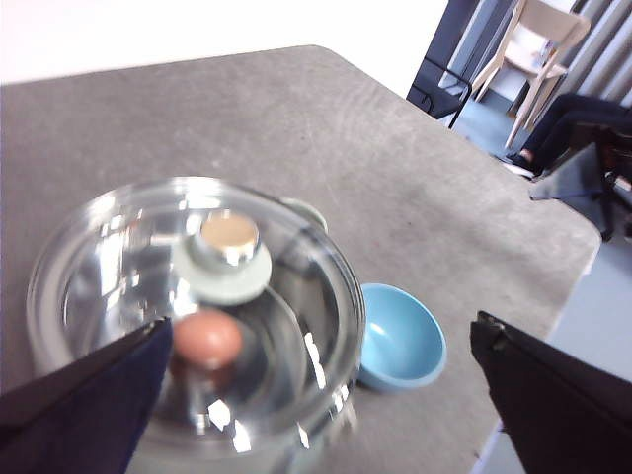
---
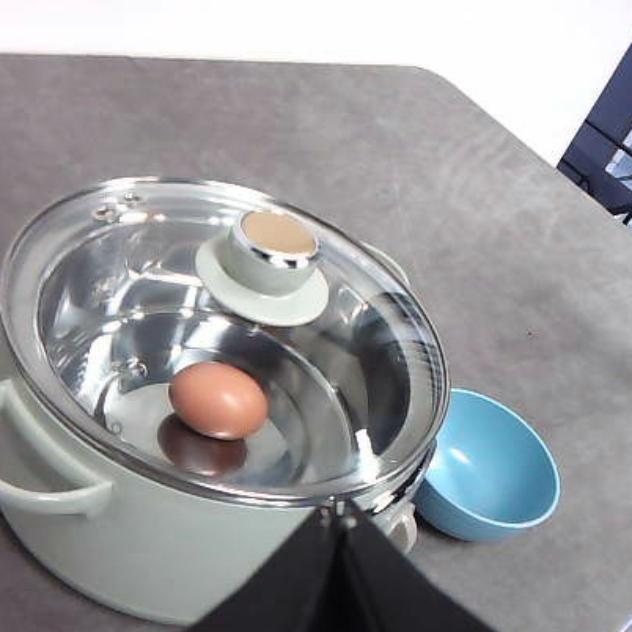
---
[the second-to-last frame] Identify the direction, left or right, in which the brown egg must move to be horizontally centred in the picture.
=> right
